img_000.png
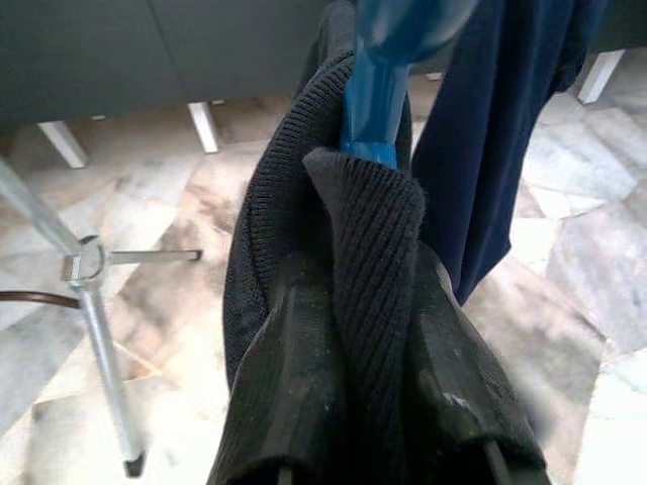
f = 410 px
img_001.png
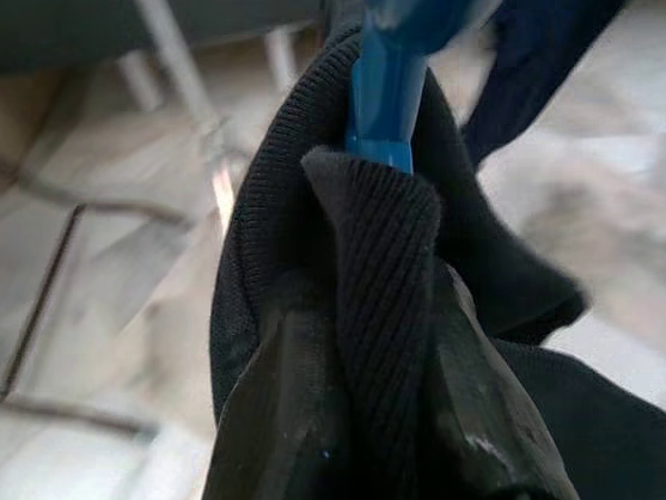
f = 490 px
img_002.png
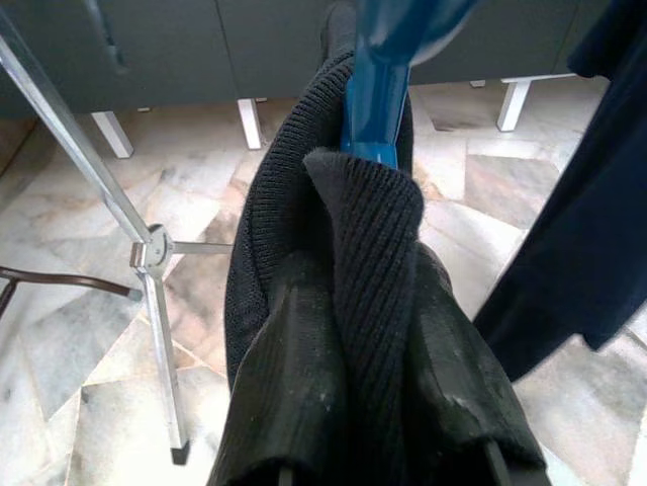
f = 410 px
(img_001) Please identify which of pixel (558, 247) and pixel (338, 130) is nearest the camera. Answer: In the depth comparison of pixel (558, 247) and pixel (338, 130), the closer one is pixel (338, 130).
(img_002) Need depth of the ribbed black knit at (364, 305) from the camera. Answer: As far as I can tell, the ribbed black knit at (364, 305) is 58 mm from the camera.
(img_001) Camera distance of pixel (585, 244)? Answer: The photo places pixel (585, 244) at a depth of 888 mm.
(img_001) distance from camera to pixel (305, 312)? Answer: Measured from the camera, pixel (305, 312) is 68 mm away.
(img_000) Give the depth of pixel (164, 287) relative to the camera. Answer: Measured from the camera, pixel (164, 287) is 874 mm away.
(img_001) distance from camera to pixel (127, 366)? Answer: Pixel (127, 366) has a depth from the camera of 852 mm.
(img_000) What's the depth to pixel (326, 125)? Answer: The range from the camera to pixel (326, 125) is 88 mm.
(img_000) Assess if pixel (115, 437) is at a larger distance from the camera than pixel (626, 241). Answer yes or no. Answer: No.
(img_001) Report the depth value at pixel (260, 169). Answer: The distance between the lens and pixel (260, 169) is 97 mm.
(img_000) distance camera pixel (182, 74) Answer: Seen from the camera, pixel (182, 74) lies at a depth of 864 mm.
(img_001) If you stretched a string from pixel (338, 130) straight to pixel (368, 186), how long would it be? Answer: The estimated distance from pixel (368, 186) to pixel (338, 130) is 34 mm.
